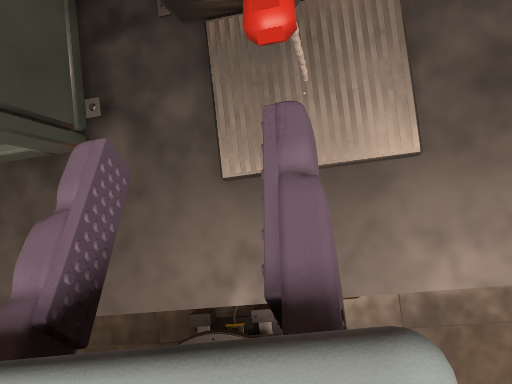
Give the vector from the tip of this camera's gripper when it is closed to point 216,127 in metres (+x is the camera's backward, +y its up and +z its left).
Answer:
(-0.369, 0.056, 0.048)

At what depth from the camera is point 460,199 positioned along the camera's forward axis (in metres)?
0.451

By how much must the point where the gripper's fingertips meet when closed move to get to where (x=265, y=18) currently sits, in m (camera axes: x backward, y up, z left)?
(-0.040, 0.047, -0.001)

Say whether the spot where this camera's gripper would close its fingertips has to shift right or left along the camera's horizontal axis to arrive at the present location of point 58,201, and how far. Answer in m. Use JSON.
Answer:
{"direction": "left", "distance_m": 0.054}

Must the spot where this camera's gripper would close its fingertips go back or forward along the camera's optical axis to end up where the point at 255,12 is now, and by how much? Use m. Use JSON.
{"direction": "forward", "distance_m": 0.040}

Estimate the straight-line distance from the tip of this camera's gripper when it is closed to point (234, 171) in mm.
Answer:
363

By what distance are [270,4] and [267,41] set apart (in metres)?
0.013

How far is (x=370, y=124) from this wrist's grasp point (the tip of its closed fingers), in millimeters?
360

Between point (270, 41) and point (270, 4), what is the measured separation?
0.013 metres

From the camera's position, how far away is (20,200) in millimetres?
554

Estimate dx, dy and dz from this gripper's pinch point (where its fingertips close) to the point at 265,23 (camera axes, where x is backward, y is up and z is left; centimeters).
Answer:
(-4.0, 4.5, -0.1)

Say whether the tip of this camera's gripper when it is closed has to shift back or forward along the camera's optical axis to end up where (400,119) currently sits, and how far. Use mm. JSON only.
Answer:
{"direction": "forward", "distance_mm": 328}

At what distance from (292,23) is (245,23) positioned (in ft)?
0.058

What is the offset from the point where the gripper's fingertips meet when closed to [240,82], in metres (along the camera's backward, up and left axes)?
(-0.363, 0.106, 0.020)

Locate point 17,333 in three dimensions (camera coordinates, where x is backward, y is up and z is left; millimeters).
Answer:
(-84, -28, 47)

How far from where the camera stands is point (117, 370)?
0.061 meters

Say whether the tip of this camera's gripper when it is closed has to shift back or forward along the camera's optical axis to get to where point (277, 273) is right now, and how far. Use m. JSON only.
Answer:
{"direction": "back", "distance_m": 0.038}

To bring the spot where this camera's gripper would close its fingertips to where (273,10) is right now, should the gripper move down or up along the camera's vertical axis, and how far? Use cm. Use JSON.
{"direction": "up", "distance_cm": 4.9}

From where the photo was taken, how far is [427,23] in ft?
1.523

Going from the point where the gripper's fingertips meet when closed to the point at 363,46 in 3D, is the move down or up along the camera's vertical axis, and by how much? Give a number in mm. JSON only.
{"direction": "up", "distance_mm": 139}
